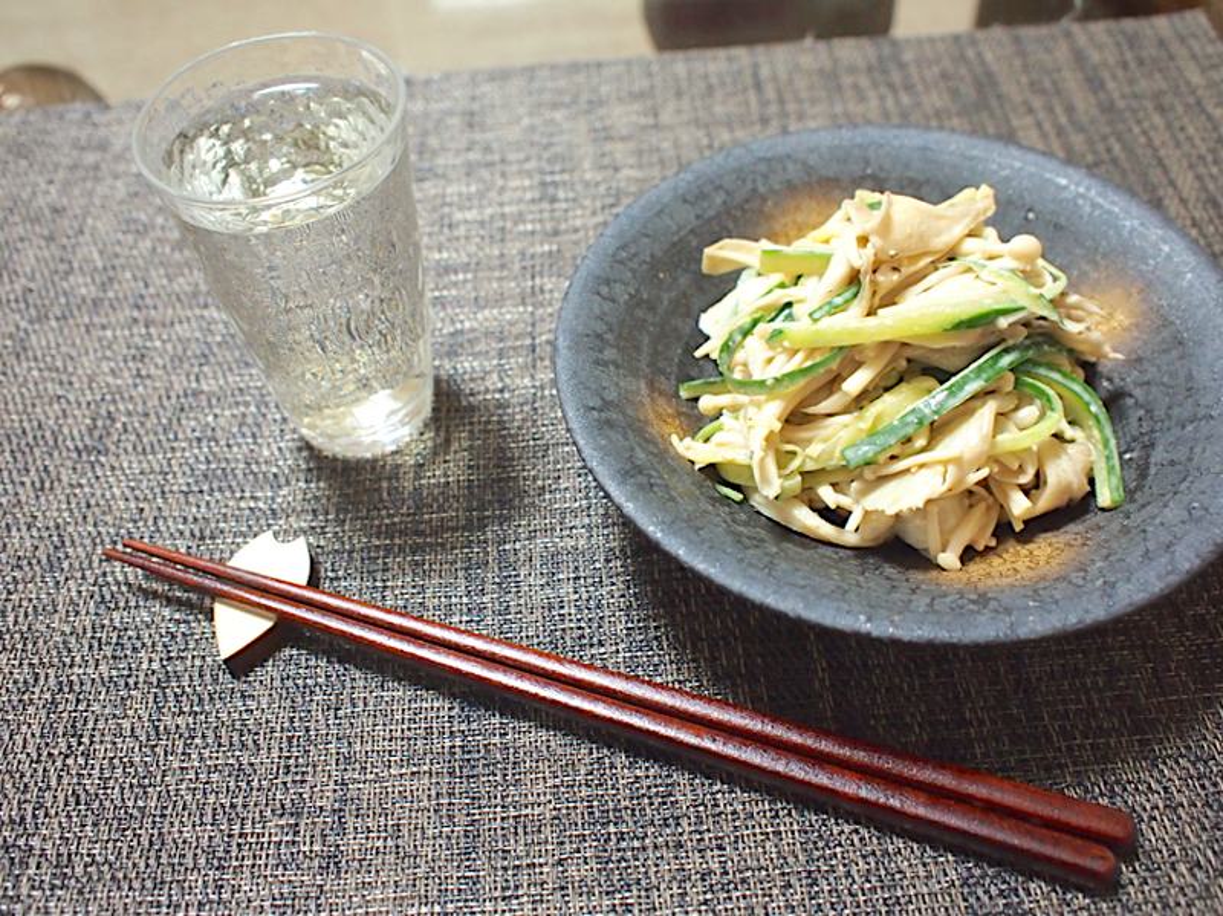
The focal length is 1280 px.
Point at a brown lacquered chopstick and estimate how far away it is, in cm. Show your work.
Location: (713, 716)
Edges: (124, 540), (1133, 838)
Size in the image = √((1133 - 124)² + (838 - 540)²) = 1052 px
Real size ≈ 22.8 cm
Depth = focal length · real size / size in the image = 1280 · 22.8 / 1052 = 27.7 cm
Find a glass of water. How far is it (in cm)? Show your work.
Location: (304, 225)
Edges: (240, 45), (384, 451)
Size in the image = √((384 - 240)² + (451 - 45)²) = 431 px
Real size ≈ 10.6 cm
Depth = focal length · real size / size in the image = 1280 · 10.6 / 431 = 31.5 cm
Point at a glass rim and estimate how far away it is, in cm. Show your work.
Location: (275, 198)
Edges: (135, 158), (404, 87)
Size in the image = √((404 - 135)² + (158 - 87)²) = 278 px
Real size ≈ 6.4 cm
Depth = focal length · real size / size in the image = 1280 · 6.4 / 278 = 29.5 cm
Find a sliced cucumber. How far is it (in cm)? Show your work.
Location: (898, 321)
Edges: (772, 340), (1026, 306)
Size in the image = √((1026 - 772)² + (340 - 306)²) = 256 px
Real size ≈ 5.9 cm
Depth = focal length · real size / size in the image = 1280 · 5.9 / 256 = 29.5 cm
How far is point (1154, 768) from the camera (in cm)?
28.1
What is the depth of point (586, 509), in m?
0.336
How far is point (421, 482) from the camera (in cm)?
34.3
